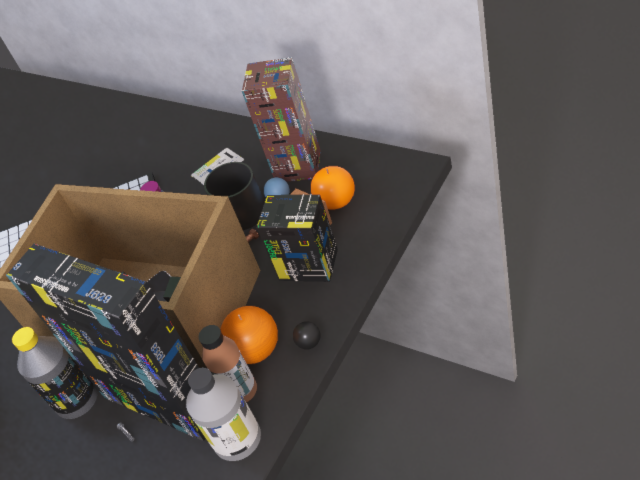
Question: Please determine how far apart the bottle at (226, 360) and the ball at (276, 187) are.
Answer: 0.38 meters.

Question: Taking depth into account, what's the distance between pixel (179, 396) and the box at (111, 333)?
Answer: 0.14 meters.

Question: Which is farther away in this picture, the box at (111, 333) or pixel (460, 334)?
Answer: Pixel (460, 334).

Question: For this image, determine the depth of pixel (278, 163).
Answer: 1.41 meters.

